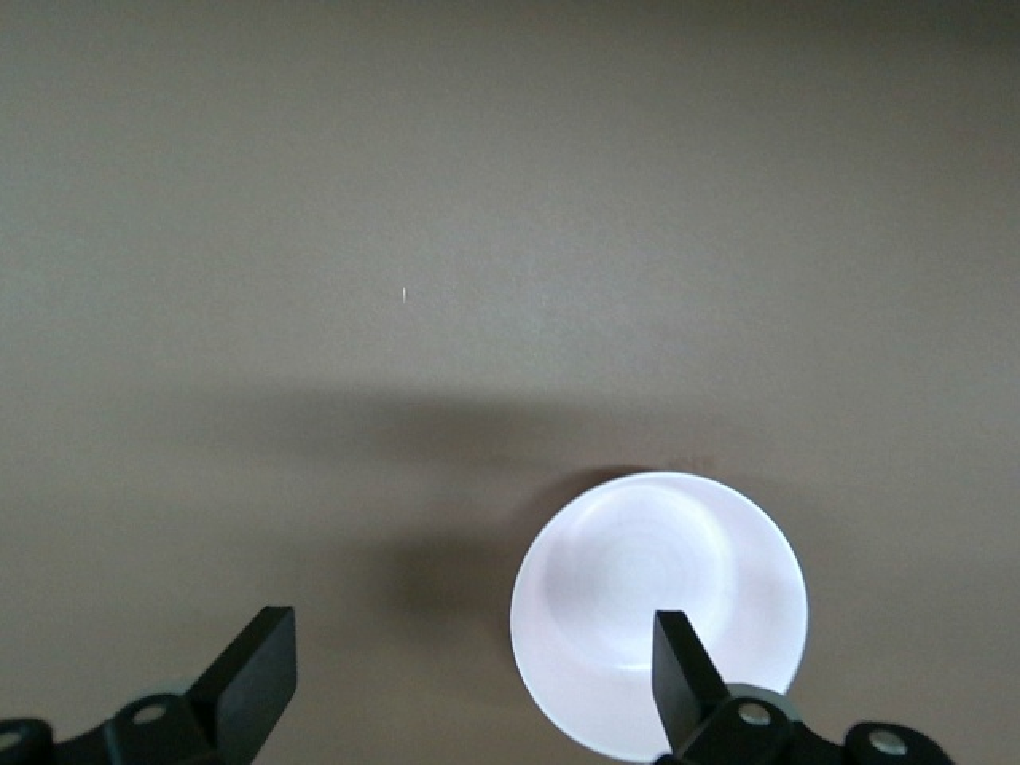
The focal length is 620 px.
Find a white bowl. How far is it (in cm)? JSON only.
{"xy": [649, 542], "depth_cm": 28.5}
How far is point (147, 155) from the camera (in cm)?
27.0
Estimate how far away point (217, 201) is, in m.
0.272
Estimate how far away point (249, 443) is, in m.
0.279
